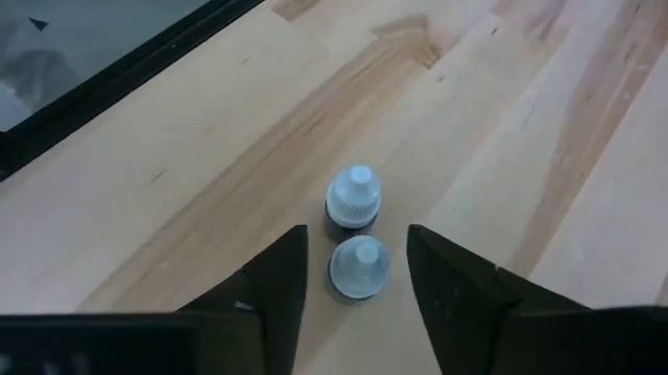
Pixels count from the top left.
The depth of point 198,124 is 15.4 cm.
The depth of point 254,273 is 7.3 cm.
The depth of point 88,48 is 16.9 cm.
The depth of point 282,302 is 7.0 cm.
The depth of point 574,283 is 13.5 cm.
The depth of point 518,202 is 14.8 cm.
